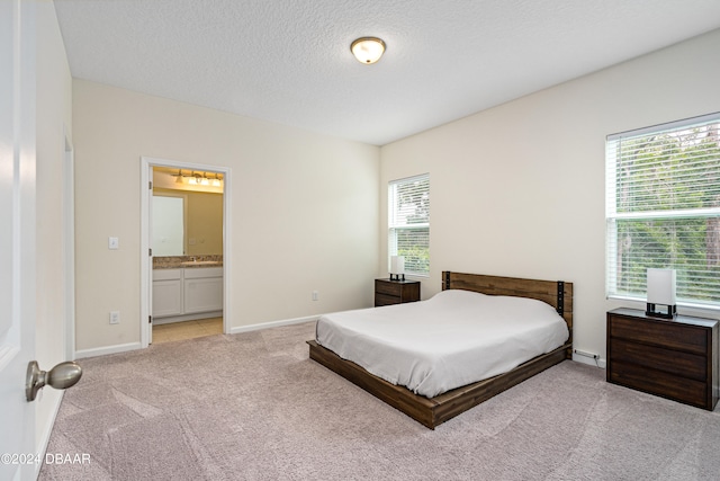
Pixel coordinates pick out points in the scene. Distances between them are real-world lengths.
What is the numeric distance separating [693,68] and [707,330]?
6.57ft

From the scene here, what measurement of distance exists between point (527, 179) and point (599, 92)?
0.98m

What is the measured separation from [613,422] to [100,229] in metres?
4.60

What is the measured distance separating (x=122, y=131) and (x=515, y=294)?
4512mm

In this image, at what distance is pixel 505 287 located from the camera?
387cm

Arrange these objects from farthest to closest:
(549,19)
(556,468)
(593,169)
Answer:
(593,169) > (549,19) > (556,468)

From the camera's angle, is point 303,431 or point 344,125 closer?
point 303,431

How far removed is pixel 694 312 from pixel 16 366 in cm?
381

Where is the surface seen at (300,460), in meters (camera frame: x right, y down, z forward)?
(-0.31, 1.17, 1.85)

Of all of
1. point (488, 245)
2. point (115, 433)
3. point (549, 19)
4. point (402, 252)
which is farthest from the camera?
point (402, 252)

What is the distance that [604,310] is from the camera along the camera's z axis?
3.16 meters

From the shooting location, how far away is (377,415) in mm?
2305

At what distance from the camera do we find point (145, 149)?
148 inches

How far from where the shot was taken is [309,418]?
89.5 inches

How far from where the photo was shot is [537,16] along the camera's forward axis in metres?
2.47

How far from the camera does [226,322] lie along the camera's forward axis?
427cm

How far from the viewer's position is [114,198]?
141 inches

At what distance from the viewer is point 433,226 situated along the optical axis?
4.84m

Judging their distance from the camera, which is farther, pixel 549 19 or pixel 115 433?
pixel 549 19

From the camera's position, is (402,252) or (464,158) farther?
(402,252)

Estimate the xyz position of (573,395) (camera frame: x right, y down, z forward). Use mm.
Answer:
(1584, 1154, 2584)

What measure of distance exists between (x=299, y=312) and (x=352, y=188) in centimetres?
204

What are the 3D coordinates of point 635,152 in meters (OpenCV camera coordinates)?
(2.42, -0.77, 3.06)
